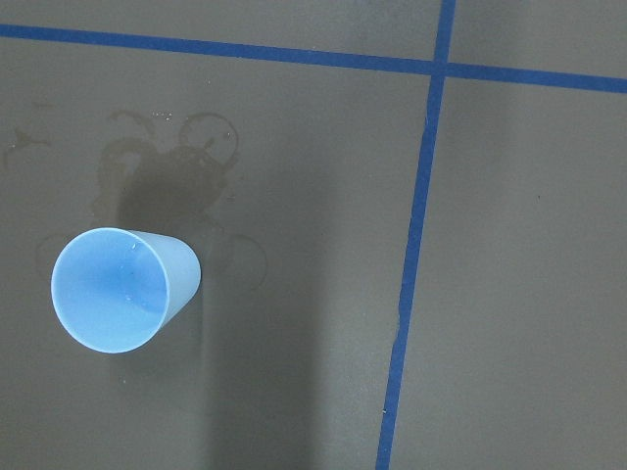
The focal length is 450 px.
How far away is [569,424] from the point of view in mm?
333

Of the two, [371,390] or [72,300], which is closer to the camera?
[72,300]

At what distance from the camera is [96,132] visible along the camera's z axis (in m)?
0.36

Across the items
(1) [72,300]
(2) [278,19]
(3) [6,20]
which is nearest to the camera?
(1) [72,300]

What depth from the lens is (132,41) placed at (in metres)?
0.35

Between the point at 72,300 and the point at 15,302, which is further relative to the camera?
the point at 15,302

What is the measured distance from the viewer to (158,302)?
0.35 metres

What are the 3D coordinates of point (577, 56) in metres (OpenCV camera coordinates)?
(0.185, -0.124, 0.316)

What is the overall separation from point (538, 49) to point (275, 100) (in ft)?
0.63

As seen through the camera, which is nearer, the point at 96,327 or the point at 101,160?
the point at 96,327

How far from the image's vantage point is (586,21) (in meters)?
0.31

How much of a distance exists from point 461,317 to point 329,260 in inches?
4.21

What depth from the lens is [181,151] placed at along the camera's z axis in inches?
13.77

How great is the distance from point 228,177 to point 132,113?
0.09 meters

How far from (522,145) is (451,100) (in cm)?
6.0

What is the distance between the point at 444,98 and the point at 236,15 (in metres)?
0.17

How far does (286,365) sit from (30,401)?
0.22 metres

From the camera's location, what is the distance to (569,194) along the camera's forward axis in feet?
1.06

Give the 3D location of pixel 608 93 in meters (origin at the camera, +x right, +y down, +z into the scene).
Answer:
(0.207, -0.098, 0.316)

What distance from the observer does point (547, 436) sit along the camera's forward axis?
33.5 centimetres

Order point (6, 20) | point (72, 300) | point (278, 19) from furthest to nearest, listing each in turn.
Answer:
point (6, 20) > point (278, 19) > point (72, 300)

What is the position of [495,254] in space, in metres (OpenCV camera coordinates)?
(0.133, 0.015, 0.330)

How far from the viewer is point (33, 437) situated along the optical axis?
0.38 meters
